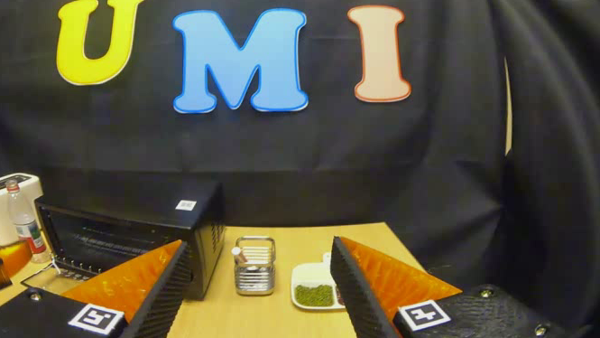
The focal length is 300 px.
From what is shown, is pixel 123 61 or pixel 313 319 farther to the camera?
pixel 123 61

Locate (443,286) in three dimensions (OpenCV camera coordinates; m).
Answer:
(0.059, 0.056, 0.099)

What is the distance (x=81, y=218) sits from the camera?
0.391m

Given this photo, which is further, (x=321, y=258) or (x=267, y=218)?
(x=267, y=218)

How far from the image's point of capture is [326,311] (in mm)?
447

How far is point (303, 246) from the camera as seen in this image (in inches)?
26.66

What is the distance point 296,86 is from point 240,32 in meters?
0.211

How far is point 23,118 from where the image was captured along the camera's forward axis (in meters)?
0.574

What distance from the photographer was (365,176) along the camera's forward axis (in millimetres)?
761

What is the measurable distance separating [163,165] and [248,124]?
0.259 m

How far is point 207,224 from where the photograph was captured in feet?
1.613

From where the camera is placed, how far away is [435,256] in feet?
2.626

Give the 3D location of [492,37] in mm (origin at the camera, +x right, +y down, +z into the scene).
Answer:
(609, -405, 655)

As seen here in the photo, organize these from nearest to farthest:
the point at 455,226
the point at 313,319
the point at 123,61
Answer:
the point at 313,319
the point at 123,61
the point at 455,226

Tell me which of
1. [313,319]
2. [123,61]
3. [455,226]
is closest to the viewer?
[313,319]

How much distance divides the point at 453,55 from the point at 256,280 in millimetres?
796

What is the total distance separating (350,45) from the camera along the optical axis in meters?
0.674

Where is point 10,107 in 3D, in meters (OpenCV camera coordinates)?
(-0.911, -0.173, 0.554)

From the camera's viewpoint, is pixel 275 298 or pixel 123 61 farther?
pixel 123 61

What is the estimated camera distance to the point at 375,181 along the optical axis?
767mm

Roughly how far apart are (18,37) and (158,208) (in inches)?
33.51

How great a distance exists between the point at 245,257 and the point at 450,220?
0.608 m

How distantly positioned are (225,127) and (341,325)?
1.839 ft
